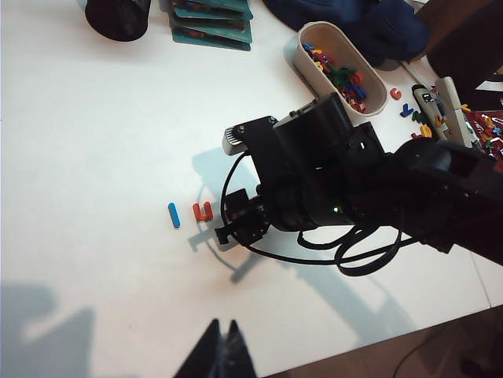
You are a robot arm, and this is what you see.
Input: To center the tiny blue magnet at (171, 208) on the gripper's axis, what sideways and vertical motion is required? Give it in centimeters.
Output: 10.0 cm to the left, 15.2 cm down
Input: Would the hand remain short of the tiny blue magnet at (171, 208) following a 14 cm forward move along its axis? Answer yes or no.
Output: yes
